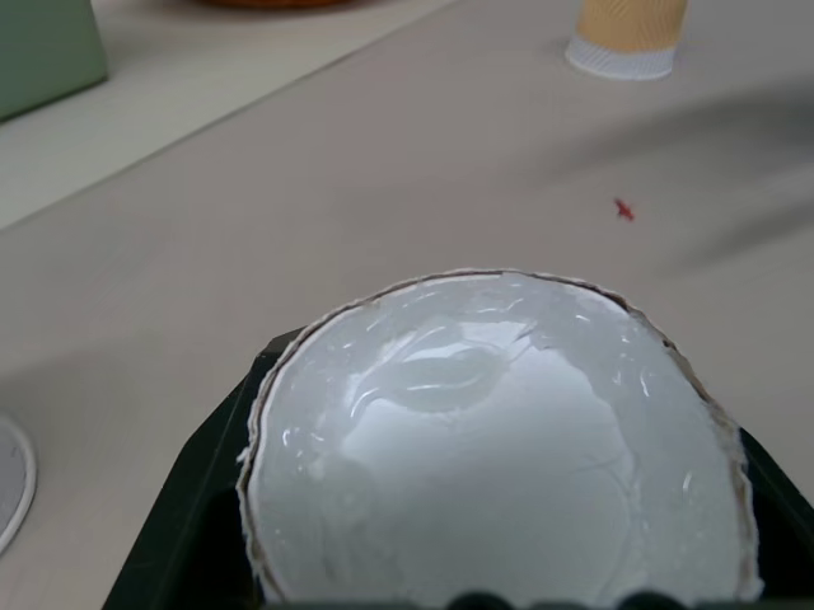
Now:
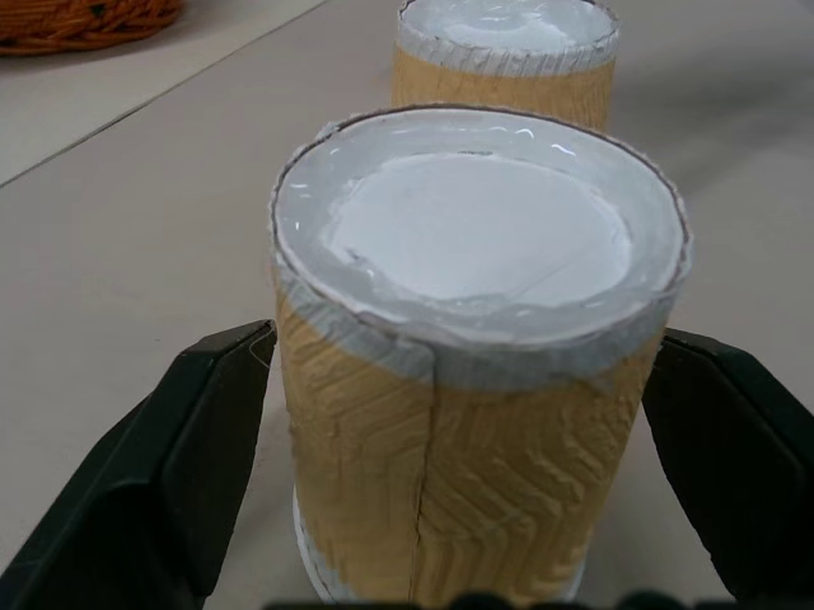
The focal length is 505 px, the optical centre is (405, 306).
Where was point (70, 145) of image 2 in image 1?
[297, 78]
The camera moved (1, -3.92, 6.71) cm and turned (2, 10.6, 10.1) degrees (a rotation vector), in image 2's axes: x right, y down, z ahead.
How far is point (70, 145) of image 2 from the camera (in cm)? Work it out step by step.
Same point in image 1: (297, 78)
Lens distortion: small
Without the rotation = (297, 78) rotated by (-2, -10.6, -10.1) degrees = (157, 116)
Shift in x = 157 - 70 = 87 px
Pixels from centre = 157 - 405 = -248 px
Depth = (focal length * move right - pixels from centre * move ahead) / shift = (505 * 1 - (-248) * 6.71) / 87 = (505 - (-1664.08)) / 87 = 2169.08 / 87 = 24.9 cm
